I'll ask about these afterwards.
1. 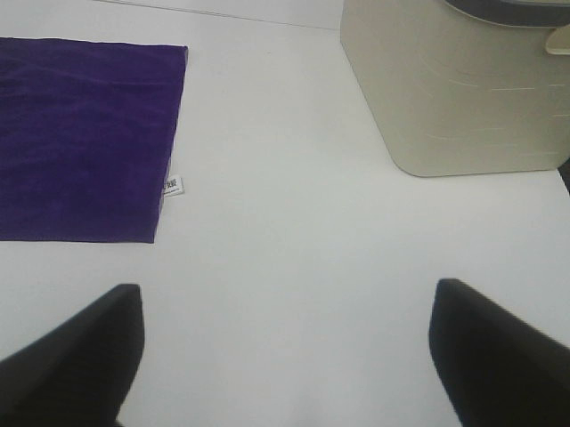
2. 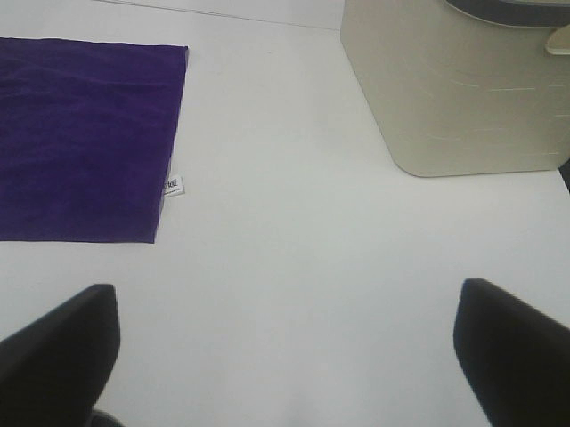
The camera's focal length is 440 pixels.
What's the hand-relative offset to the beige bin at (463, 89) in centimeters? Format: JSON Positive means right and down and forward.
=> {"right_cm": 16.1, "down_cm": -2.1, "forward_cm": 29.4}
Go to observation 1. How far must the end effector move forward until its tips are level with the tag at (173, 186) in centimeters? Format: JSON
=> {"value_cm": 32.7}
